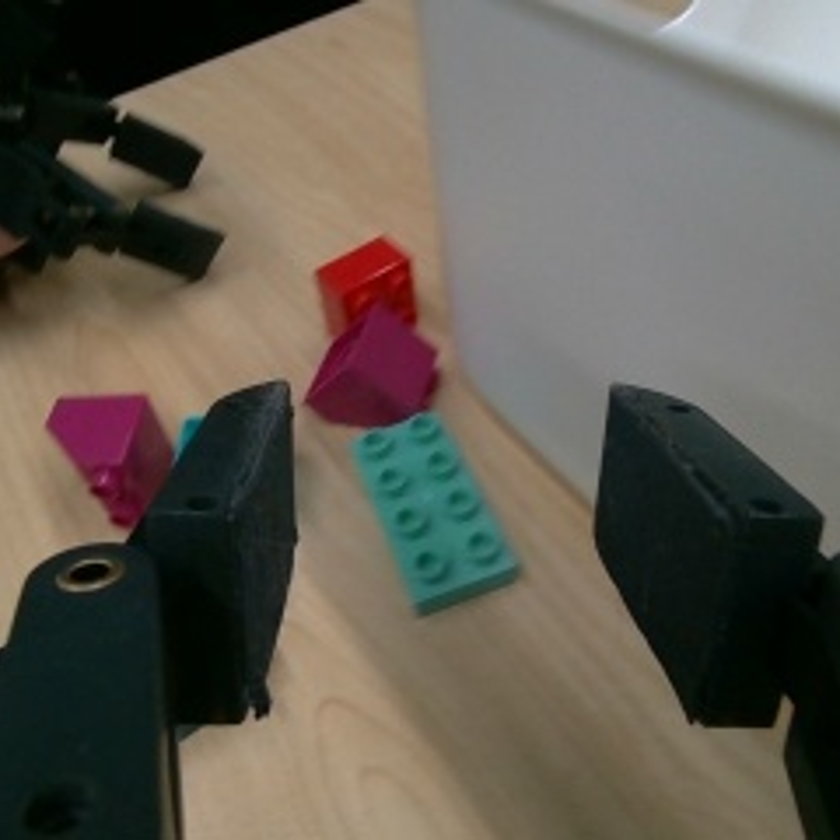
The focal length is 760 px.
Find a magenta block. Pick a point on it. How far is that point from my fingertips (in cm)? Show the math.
Where the fingertips would meet: at (447, 464), depth ≈ 11.2 cm
Magenta block: at (106, 432), depth ≈ 23.7 cm
Forward = object depth − fingertip depth = 23.7 − 11.2 = 12.5 cm
Right of the fingertips ≈ -9.6 cm
Down from the fingertips ≈ -0.3 cm
Total distance = √(forward² + right² + down²) = √(12.5² + (-9.6)² + (-0.3)²) = 15.8 cm
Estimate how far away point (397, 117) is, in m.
0.41
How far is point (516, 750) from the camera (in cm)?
19.0
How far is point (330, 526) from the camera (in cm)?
24.1
